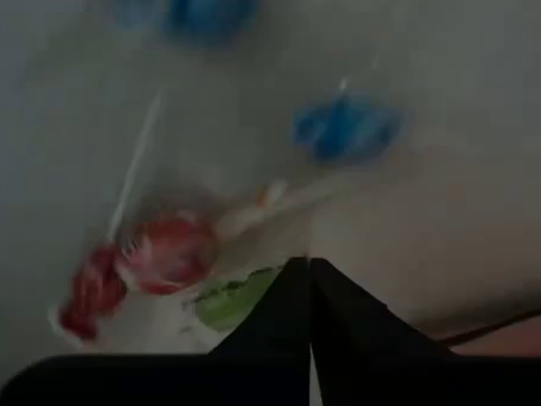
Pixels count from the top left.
How far off is the green candy at (233, 299) from whoever took this picture? Use a full sentence.
The camera sees the green candy at (233, 299) at a depth of 161 millimetres.
How far away from the viewer does the red lollipop at (167, 251) sit? Use a full sentence.
The red lollipop at (167, 251) has a depth from the camera of 148 millimetres.
Give the depth of the point at (345, 253) relative to the camera. Use a full sentence.
The point at (345, 253) lies at roughly 154 millimetres from the camera.
What's the range from the camera to the point at (50, 148)? Use a full sentence.
From where the picture was taken, the point at (50, 148) is about 135 millimetres away.
